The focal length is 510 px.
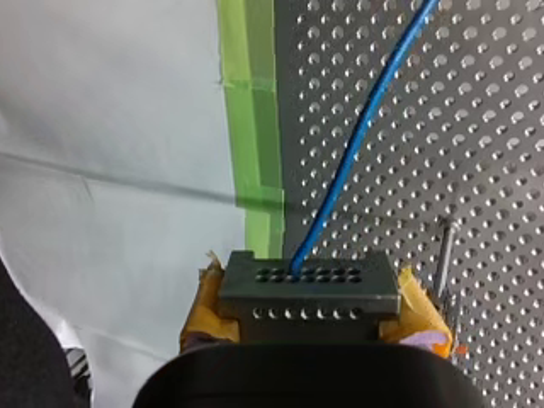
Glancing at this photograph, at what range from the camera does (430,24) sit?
1.240 feet

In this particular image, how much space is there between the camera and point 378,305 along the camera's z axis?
4.55 inches

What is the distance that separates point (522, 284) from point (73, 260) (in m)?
0.507

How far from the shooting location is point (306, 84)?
0.431 metres

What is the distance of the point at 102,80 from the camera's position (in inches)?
20.19

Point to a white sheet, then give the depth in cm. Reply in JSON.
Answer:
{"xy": [107, 128], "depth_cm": 53.5}

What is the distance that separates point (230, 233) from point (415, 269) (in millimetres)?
188

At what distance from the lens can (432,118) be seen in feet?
1.324

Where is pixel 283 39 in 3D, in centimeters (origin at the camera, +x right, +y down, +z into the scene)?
(0.9, -13.4, 42.5)

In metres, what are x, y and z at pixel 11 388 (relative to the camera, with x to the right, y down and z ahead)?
(-0.332, 0.235, 0.666)

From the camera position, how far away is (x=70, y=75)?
52.6 centimetres

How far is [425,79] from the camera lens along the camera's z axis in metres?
0.394

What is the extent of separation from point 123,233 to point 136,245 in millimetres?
20

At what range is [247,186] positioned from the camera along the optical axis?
0.494 metres

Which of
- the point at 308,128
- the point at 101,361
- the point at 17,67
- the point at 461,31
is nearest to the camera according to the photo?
the point at 461,31

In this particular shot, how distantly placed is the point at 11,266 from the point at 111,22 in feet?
1.255

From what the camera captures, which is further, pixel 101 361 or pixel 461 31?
pixel 101 361

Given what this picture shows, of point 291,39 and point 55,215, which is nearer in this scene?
point 291,39
